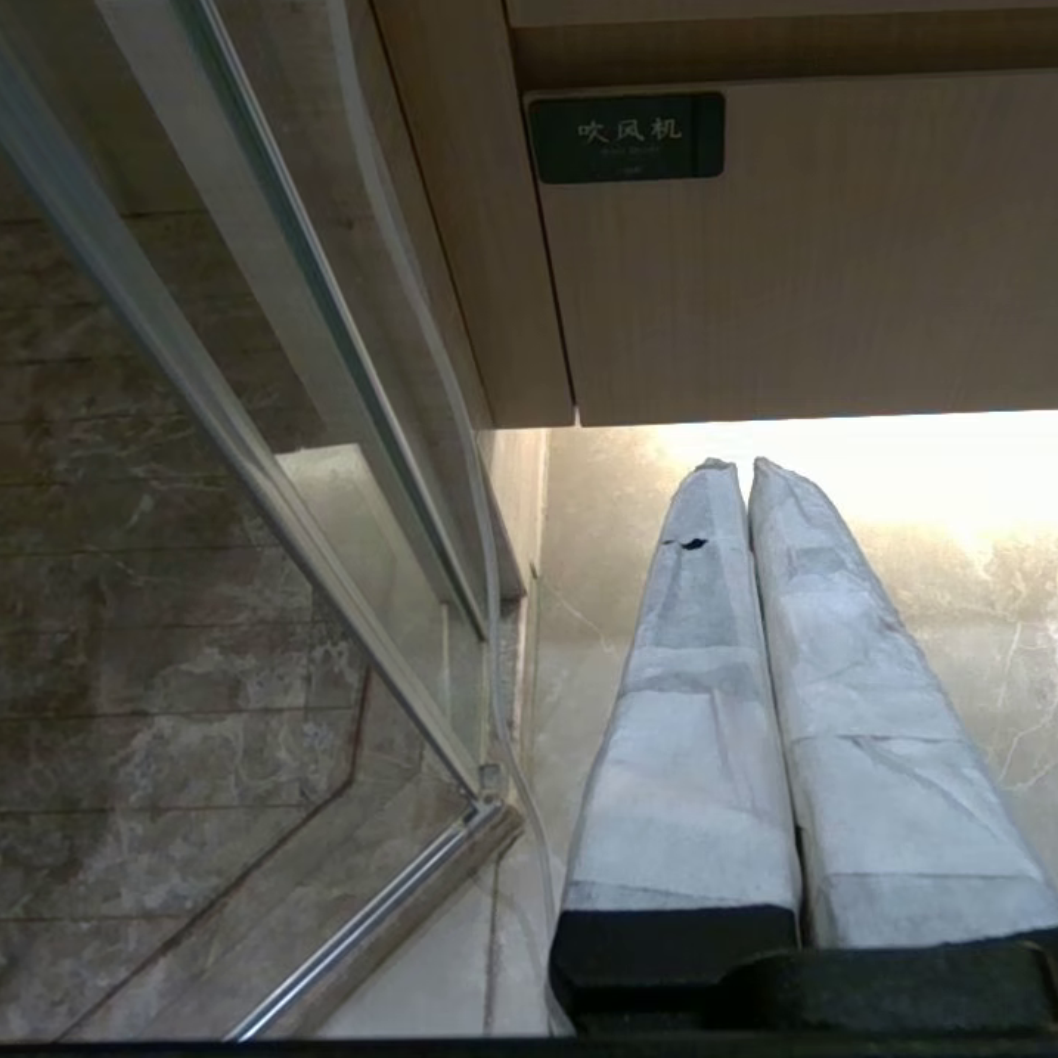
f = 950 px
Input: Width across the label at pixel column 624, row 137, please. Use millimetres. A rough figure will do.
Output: 43 mm
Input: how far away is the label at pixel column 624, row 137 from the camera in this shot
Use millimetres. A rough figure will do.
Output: 458 mm
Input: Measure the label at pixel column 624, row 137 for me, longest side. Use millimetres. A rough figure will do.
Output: 94 mm
